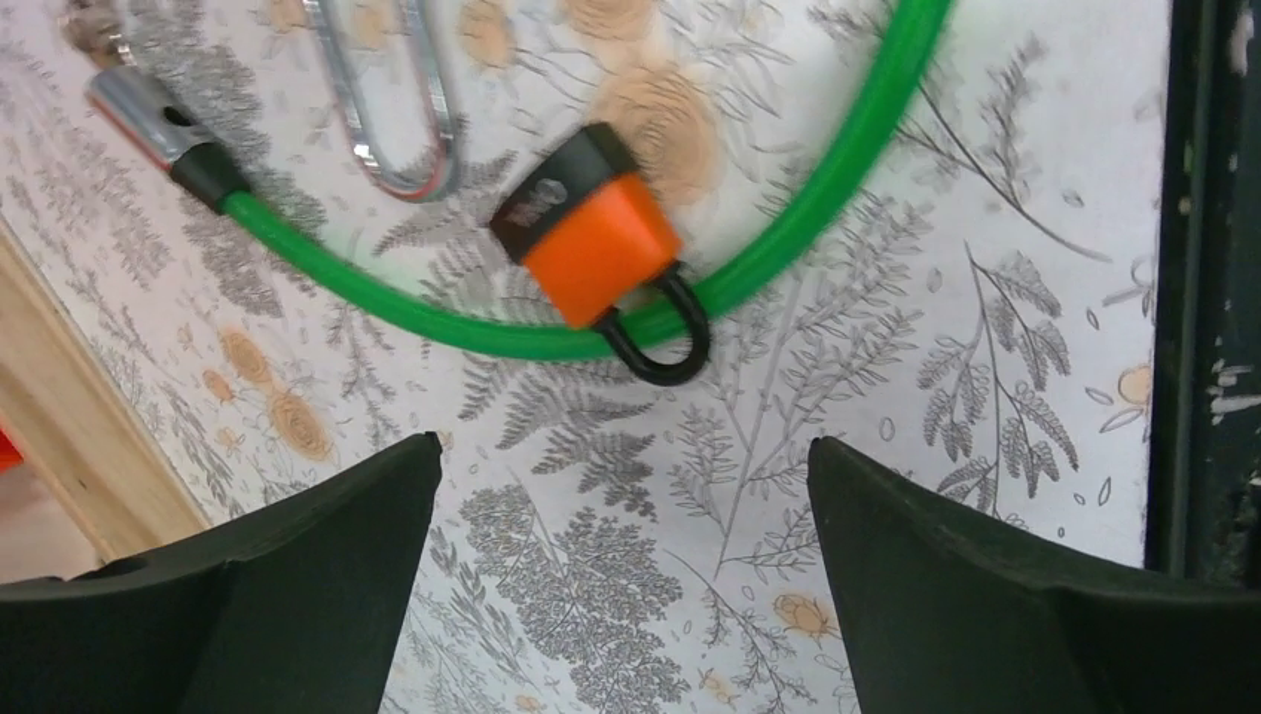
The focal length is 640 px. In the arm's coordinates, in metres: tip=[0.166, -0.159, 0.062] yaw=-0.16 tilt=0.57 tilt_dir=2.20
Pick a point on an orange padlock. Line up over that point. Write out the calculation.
Orange padlock: at (580, 223)
Where the gripper would land: (687, 366)
Offset right in the image ≈ -0.030 m
Offset up in the image ≈ 0.040 m
Image right, in the arm's axes = (cos(yaw), sin(yaw)) = (cos(-0.16), sin(-0.16)) = (0.987, -0.159)
Image up, in the arm's axes = (-sin(yaw), cos(yaw)) = (0.159, 0.987)
Move = offset right · image right + offset up · image up = -0.030 · (0.987, -0.159) + 0.040 · (0.159, 0.987) = (-0.023, 0.044) m
Goal = tip + move = (0.166, -0.159) + (-0.023, 0.044) = (0.143, -0.115) m
Distance to move = √((-0.023)² + 0.044²) = 0.050 m
Lined up already (within 0.02 m)? 0.050 ≥ 0.02, so no
